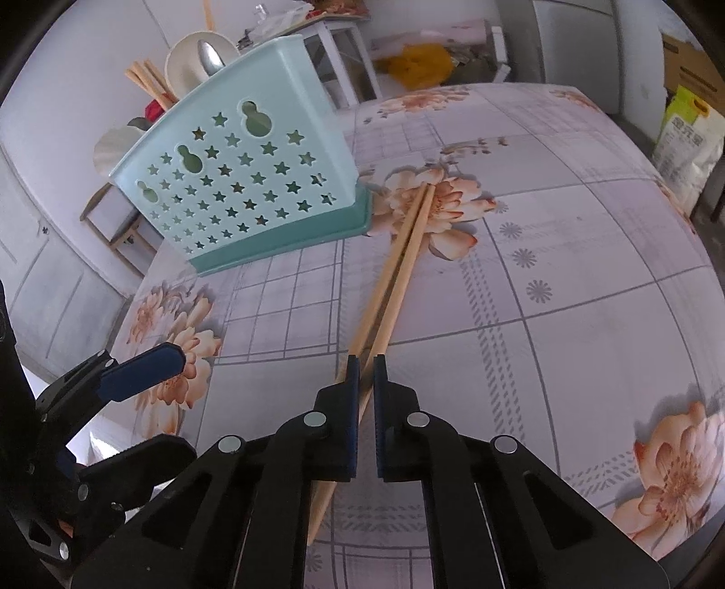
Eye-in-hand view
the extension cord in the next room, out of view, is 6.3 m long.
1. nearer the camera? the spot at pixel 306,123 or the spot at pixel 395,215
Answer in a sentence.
Comparing the spot at pixel 306,123 with the spot at pixel 395,215, the nearer to the camera is the spot at pixel 306,123.
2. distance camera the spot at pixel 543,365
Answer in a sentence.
From the lens, the spot at pixel 543,365 is about 106 millimeters away.
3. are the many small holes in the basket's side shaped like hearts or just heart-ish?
neither, the small holes are shaped like stars.
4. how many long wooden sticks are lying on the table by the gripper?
there are two wooden sticks lying there.
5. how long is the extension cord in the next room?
6.3 m
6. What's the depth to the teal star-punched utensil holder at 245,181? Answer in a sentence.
The scene depth at the teal star-punched utensil holder at 245,181 is 159 millimeters.
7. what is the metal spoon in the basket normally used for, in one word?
eating
